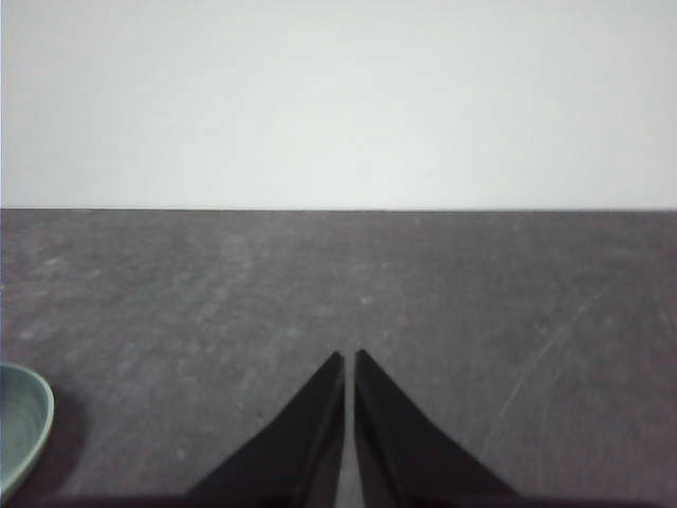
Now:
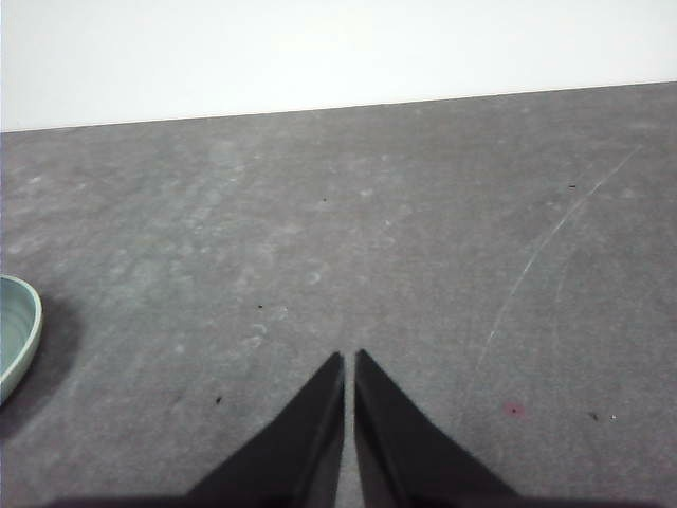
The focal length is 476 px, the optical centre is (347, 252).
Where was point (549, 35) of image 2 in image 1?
[538, 163]
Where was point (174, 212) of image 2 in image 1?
[183, 306]
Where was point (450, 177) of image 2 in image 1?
[444, 290]
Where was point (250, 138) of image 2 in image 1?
[259, 234]
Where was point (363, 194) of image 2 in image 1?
[363, 301]
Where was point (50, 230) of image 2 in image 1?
[63, 316]
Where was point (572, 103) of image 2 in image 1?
[559, 224]
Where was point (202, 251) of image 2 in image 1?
[208, 350]
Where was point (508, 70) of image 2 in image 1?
[500, 190]
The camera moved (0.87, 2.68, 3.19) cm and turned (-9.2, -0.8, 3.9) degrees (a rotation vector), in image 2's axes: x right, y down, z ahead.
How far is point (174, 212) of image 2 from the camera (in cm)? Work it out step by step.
Match in image 1: (183, 306)
Lens distortion: small
With the camera's turn undone = (183, 306) rotated by (9.2, 0.8, -3.9) degrees = (193, 240)
Disparity in y = 240 - 212 = 28 px
Pixels from centre = 240 - 252 = -12 px
Depth = (focal length * move down - pixels from centre * move ahead) / disparity = (476 * 2.68 - (-12) * 3.19) / 28 = (1275.68 - (-38.28)) / 28 = 1313.96 / 28 = 46.9 cm
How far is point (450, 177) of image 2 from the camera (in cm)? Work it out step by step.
Match in image 1: (444, 290)
Lens distortion: small
With the camera's turn undone = (444, 290) rotated by (9.2, 0.8, -3.9) degrees = (451, 207)
Disparity in y = 207 - 177 = 30 px
Pixels from centre = 207 - 252 = -45 px
Depth = (focal length * move down - pixels from centre * move ahead) / disparity = (476 * 2.68 - (-45) * 3.19) / 30 = (1275.68 - (-143.55)) / 30 = 1419.23 / 30 = 47.3 cm
